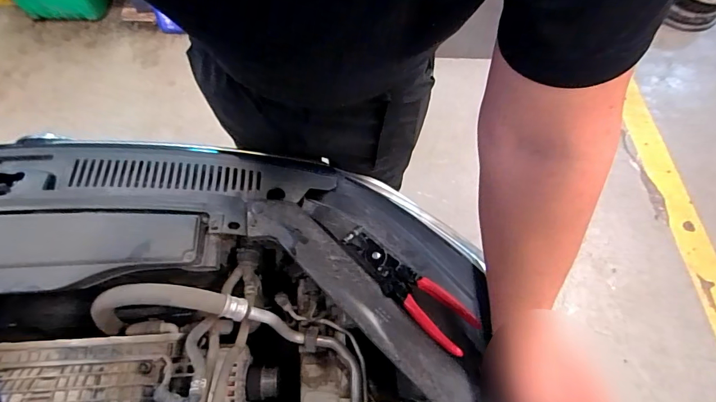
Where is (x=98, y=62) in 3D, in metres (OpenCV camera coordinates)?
(-1.246, -0.667, 1.924)

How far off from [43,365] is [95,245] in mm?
201

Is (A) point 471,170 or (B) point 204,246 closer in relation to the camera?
(B) point 204,246

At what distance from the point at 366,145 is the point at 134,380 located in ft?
1.68

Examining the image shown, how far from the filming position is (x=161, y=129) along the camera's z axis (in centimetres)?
182.8

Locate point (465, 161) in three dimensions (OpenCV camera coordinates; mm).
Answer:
(481, -175, 1793)

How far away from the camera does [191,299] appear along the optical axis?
0.57 metres

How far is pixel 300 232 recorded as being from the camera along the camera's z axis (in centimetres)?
61.0

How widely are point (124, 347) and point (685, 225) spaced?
1.94 metres

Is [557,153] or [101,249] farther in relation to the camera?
[101,249]

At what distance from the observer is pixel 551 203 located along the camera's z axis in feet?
1.08

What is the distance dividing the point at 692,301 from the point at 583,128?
1611mm

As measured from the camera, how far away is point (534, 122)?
0.959ft

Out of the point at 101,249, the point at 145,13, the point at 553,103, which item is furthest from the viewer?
the point at 145,13

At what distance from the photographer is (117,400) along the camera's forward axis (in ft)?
1.80

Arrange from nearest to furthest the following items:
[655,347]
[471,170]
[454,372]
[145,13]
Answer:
[454,372] < [655,347] < [471,170] < [145,13]

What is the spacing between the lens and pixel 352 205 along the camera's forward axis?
66.7 cm

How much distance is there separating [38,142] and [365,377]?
724 millimetres

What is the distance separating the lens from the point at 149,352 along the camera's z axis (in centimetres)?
59.6

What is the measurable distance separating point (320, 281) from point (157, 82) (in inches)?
69.80

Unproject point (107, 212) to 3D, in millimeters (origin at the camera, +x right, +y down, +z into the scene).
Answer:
(-370, 17, 591)

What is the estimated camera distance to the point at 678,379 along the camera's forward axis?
126.5 centimetres
